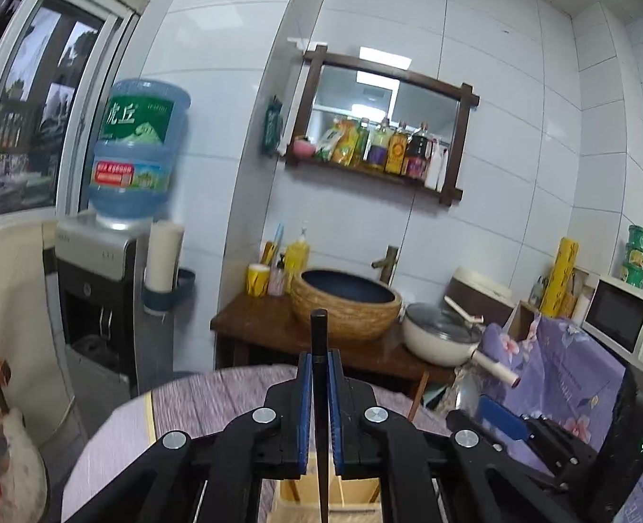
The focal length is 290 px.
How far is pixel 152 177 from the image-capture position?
0.651 meters

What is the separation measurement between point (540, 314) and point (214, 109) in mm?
1478

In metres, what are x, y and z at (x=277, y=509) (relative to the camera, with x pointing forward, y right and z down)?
(0.203, -0.042, 0.237)

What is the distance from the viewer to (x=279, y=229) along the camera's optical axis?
1.181m

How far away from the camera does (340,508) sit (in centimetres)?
20.1

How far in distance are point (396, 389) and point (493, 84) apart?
139.1 cm

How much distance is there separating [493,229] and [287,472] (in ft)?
4.462

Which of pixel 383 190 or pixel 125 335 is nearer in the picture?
pixel 125 335

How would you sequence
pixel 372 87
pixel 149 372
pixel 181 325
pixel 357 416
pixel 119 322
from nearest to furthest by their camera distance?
pixel 357 416 → pixel 119 322 → pixel 149 372 → pixel 181 325 → pixel 372 87

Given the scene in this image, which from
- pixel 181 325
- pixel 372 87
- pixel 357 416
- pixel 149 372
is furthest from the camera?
pixel 372 87

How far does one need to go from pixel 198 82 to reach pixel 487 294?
124.7 centimetres

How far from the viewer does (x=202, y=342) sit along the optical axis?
3.007ft

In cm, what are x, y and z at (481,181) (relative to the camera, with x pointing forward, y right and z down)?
(111.4, 70.3, -36.5)

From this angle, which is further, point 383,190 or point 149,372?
point 383,190

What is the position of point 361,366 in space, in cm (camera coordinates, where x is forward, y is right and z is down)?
(80.6, 11.8, 30.4)

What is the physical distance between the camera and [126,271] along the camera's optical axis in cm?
59.1

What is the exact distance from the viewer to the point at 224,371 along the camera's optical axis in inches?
23.28

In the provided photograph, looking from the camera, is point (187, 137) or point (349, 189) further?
point (349, 189)

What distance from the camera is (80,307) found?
2.102ft

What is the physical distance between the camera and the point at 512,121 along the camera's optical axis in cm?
103.7

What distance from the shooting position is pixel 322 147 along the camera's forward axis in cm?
106.3

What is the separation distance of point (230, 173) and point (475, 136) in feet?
3.369

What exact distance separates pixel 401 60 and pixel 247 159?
0.848 meters
